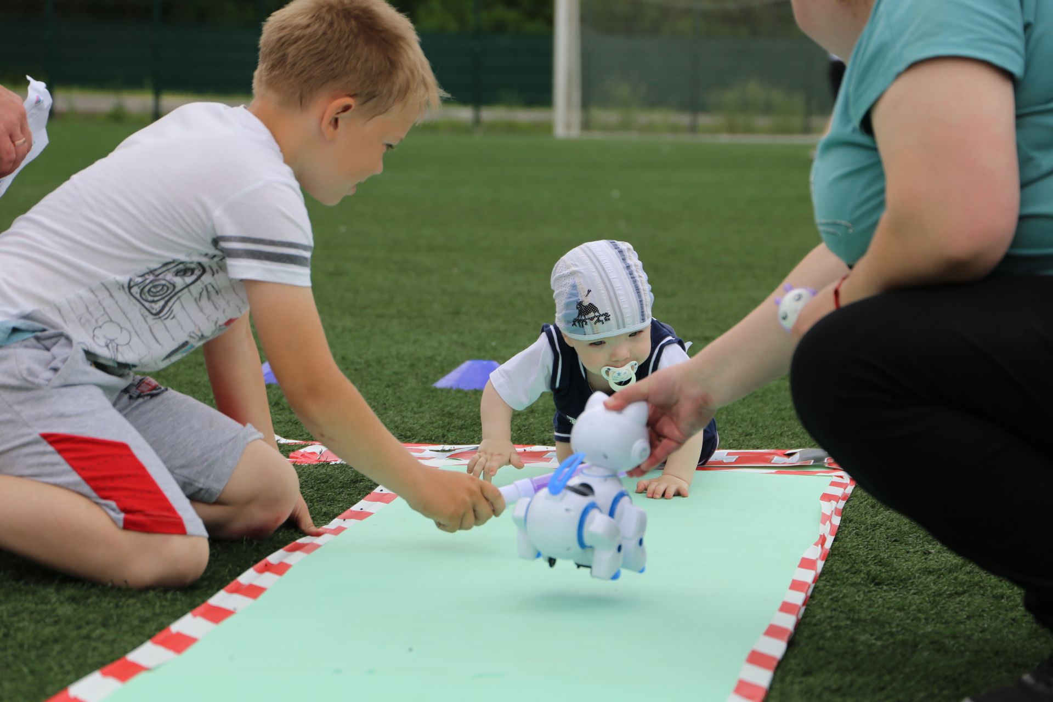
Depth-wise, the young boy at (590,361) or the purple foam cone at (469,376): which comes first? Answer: young boy
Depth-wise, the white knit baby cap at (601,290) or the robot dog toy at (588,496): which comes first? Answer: robot dog toy
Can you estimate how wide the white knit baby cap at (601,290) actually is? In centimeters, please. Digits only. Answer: 15.5
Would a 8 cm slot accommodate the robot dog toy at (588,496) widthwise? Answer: nope
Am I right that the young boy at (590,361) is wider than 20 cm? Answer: yep
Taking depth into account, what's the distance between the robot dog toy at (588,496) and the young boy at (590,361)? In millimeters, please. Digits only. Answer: 670
